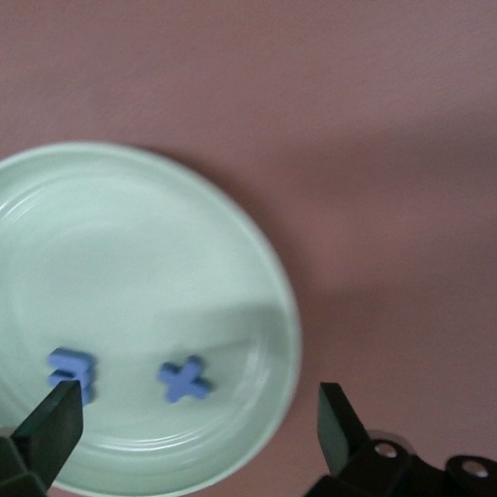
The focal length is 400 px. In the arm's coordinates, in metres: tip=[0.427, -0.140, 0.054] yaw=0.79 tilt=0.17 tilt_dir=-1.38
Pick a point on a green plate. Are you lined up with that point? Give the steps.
Green plate: at (98, 249)
Where the gripper would land: (216, 342)
Offset right in the picture ≈ -0.062 m
Offset up in the picture ≈ 0.053 m
Picture right, in the arm's axes = (cos(yaw), sin(yaw)) = (cos(0.79), sin(0.79)) = (0.704, 0.710)
Picture up, in the arm's axes = (-sin(yaw), cos(yaw)) = (-0.710, 0.704)
Move = offset right × picture right + offset up × picture up = -0.062 × (0.704, 0.710) + 0.053 × (-0.710, 0.704) = (-0.081, -0.007) m
Goal = tip + move = (0.427, -0.140) + (-0.081, -0.007) = (0.346, -0.147) m
Length of the move = √((-0.081)² + (-0.007)²) = 0.081 m
Lined up (within 0.02 m)? 0.081 ≥ 0.02, so no
